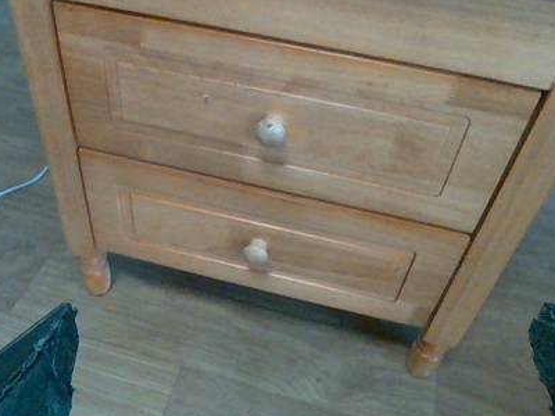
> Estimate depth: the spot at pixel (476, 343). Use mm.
It's 715 mm away.
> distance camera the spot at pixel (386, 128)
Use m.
Approximately 0.43 m.
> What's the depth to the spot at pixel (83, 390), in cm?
62 cm or so.
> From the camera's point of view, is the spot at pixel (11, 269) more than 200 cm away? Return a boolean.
False
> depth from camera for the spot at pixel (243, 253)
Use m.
About 0.54 m from the camera.
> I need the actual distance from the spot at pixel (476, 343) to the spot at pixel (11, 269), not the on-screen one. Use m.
I'd say 0.62 m.
